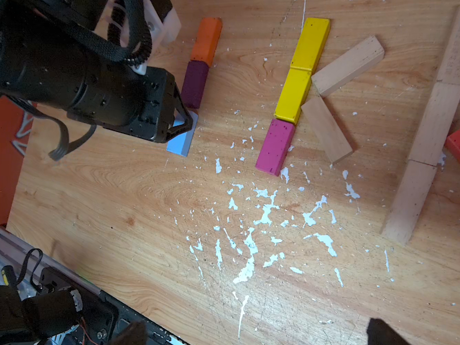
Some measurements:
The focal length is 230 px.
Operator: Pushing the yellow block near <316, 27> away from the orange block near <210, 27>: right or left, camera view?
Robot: right
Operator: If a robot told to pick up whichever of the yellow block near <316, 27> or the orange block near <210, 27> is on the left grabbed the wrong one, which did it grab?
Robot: the yellow block
